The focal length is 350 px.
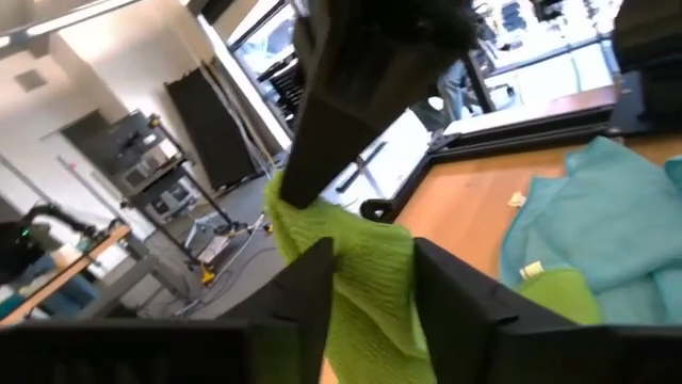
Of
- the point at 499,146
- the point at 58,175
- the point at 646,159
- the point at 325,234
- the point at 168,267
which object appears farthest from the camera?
the point at 58,175

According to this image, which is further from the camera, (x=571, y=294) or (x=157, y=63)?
(x=157, y=63)

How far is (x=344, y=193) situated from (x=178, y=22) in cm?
313.8

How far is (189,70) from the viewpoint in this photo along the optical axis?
14.325 ft

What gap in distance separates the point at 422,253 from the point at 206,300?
3.13 meters

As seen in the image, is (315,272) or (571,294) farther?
(571,294)

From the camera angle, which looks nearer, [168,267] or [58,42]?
[168,267]

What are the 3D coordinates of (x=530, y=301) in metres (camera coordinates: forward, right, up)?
(0.066, 0.036, -0.020)

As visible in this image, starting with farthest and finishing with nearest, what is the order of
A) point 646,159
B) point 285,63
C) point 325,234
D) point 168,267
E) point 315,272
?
point 168,267 > point 285,63 > point 646,159 > point 325,234 > point 315,272

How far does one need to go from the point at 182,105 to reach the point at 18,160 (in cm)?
175.5

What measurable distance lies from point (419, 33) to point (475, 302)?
9.1 centimetres

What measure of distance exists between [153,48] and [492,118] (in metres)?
4.59

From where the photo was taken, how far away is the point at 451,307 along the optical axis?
0.07 m

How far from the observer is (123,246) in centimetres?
284.3

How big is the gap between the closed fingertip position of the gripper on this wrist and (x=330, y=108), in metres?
0.05

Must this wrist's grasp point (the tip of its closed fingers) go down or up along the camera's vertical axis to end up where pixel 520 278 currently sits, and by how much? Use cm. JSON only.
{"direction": "down", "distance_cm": 6.9}

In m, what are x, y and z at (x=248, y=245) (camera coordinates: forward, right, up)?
(3.308, -0.914, -0.483)

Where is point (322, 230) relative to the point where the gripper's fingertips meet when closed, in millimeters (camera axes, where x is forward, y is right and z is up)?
(3, -17, 7)

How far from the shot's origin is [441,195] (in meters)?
0.60

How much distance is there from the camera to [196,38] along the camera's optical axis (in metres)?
4.33

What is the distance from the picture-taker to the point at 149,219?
10.470 ft

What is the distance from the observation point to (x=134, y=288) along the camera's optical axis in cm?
302.4

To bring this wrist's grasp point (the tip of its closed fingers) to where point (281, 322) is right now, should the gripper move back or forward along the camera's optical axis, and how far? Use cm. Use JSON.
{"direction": "back", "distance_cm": 5.2}

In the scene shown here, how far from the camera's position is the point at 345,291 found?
108 millimetres

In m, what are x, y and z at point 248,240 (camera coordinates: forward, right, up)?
(3.410, -0.942, -0.445)

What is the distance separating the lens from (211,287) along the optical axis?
3.01 m

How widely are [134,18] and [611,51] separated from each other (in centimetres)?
486.8
